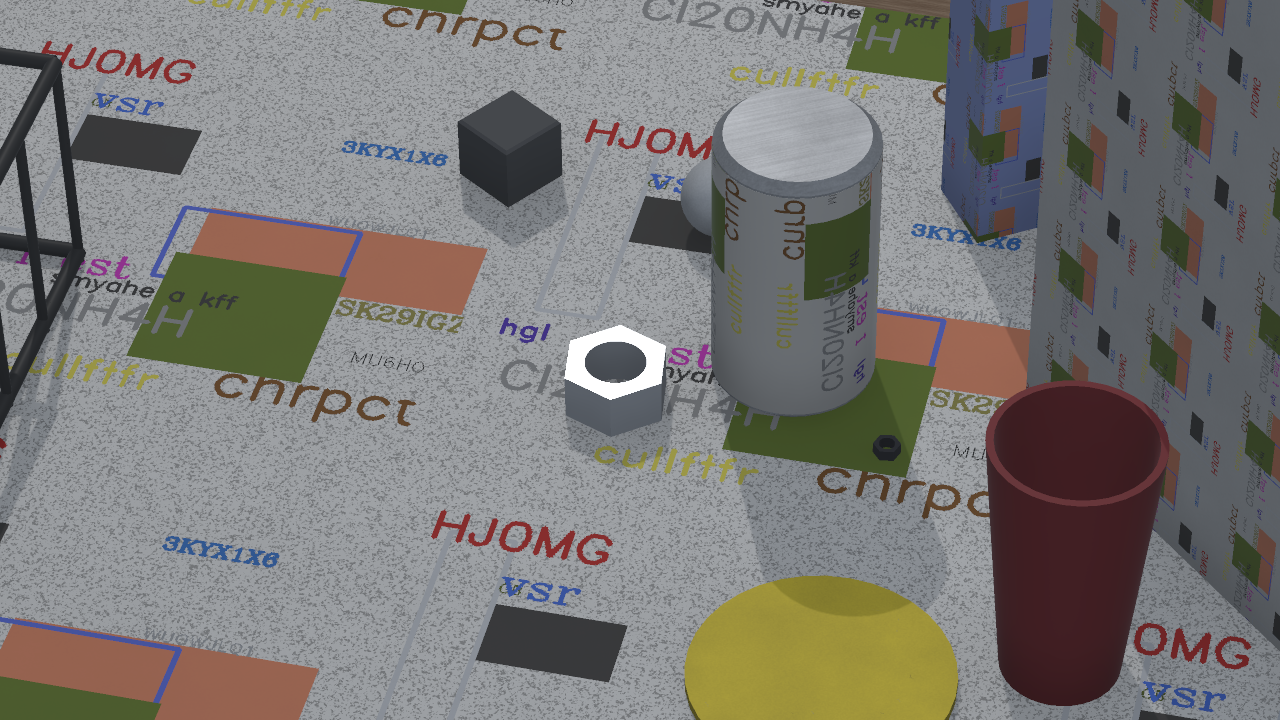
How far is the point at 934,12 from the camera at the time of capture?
3.212 metres

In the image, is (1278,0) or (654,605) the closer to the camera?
(1278,0)

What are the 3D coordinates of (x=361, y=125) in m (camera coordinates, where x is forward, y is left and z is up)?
(1.883, 0.120, 0.101)

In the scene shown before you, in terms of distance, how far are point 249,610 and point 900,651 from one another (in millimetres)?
248

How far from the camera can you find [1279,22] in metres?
1.486

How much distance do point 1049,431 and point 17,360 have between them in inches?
17.03

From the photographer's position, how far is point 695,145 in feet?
6.139

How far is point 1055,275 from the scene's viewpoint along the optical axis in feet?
5.530

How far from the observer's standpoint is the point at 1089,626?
159.4 centimetres

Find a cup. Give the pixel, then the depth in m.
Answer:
[1070,532], 1.554 m

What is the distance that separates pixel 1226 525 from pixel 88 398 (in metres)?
0.458

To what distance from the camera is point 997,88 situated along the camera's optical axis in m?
1.768

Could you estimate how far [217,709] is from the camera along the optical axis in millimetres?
1629

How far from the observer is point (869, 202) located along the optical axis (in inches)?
66.27

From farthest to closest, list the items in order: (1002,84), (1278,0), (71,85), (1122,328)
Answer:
(71,85)
(1002,84)
(1122,328)
(1278,0)

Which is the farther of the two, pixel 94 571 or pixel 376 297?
pixel 376 297

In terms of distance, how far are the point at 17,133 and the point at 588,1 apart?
0.329 m

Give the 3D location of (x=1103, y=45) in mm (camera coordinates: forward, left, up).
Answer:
(1591, -169, 114)
